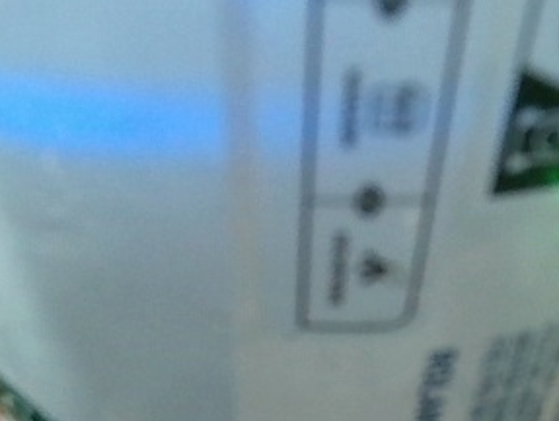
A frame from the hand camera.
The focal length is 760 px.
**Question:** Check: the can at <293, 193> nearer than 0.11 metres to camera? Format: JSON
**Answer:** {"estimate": true}

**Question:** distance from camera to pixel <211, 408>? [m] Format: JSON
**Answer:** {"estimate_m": 0.061}

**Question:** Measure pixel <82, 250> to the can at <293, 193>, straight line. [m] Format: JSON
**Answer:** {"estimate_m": 0.016}

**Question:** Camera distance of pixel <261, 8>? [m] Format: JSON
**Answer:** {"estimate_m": 0.042}

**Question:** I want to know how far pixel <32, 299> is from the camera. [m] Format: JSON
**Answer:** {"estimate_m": 0.059}

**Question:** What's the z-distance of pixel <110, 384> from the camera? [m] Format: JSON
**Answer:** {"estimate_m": 0.062}

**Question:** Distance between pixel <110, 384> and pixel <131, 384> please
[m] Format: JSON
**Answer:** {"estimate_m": 0.002}

